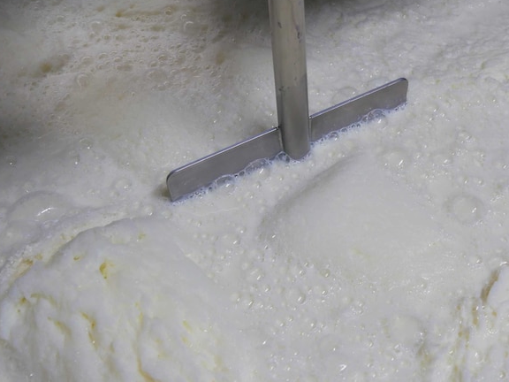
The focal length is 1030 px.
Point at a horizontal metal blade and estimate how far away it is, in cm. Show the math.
Pixel: (274, 144)
Opposite edges: (168, 187), (406, 87)
Apparent span = √((406 − 168)² + (187 − 87)²) = 258 px
Actual span ≈ 31.9 cm
Depth = focal length × actual span / apparent span = 1030 × 31.9 / 258 = 127.4 cm
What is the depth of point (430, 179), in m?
1.254
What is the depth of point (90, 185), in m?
1.264
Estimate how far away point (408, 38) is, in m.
1.448
